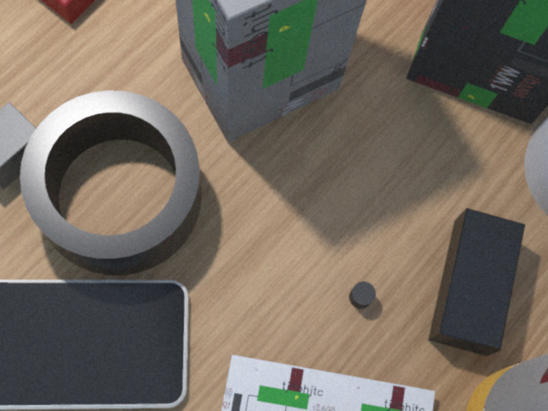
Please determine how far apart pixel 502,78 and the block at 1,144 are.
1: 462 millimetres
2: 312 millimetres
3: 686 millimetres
2

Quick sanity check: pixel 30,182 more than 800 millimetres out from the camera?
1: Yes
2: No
2

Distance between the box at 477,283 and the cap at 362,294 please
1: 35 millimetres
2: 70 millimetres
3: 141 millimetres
2

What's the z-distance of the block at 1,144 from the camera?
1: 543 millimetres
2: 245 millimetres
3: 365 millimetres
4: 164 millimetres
1

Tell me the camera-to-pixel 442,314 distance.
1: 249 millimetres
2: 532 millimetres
2

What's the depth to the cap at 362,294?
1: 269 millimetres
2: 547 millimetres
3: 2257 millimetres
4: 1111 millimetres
2

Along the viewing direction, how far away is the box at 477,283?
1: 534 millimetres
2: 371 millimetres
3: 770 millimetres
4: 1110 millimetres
1

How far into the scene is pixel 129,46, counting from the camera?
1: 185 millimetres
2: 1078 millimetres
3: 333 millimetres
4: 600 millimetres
4

